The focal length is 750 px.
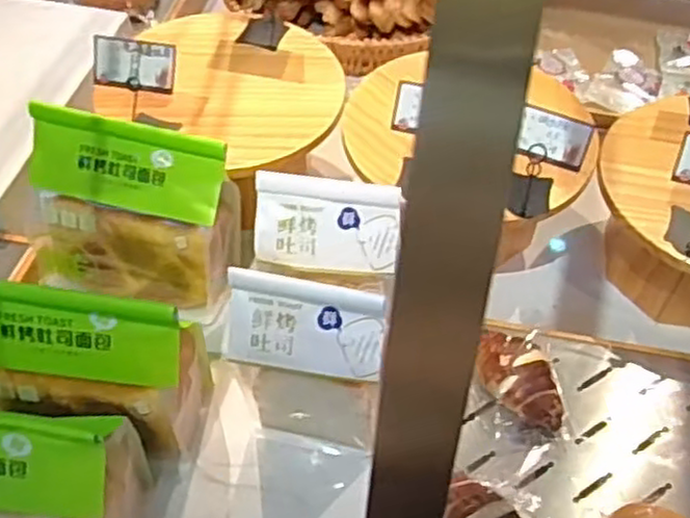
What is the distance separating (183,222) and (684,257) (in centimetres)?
50.9

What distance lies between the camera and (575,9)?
1.175m

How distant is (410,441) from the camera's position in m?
0.263

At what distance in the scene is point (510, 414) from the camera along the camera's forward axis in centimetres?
70.6

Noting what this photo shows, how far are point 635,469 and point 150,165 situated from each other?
1.859ft

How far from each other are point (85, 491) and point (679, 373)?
594 mm

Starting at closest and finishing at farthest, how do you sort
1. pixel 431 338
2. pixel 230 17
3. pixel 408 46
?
pixel 431 338 → pixel 230 17 → pixel 408 46

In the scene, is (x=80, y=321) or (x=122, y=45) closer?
(x=80, y=321)

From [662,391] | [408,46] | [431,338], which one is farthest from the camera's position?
[408,46]

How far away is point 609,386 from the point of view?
73.4 centimetres

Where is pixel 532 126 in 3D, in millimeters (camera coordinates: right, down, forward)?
(186, -130, 735)

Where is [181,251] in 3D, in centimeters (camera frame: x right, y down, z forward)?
(-17.0, -0.7, 79.3)

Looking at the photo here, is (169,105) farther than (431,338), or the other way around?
(169,105)

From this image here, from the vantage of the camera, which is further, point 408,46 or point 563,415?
point 408,46

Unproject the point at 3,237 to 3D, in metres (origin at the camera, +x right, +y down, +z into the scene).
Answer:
(-0.383, -0.022, 0.868)

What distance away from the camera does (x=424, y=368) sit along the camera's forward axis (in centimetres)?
24.7

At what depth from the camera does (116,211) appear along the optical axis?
79.9 cm

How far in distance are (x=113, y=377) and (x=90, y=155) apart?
0.819 ft

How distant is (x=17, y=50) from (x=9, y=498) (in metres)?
0.618

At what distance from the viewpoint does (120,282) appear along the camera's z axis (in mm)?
844

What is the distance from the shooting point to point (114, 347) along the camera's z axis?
2.145 ft

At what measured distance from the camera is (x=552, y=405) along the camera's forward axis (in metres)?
0.704

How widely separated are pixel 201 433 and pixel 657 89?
2.687 ft
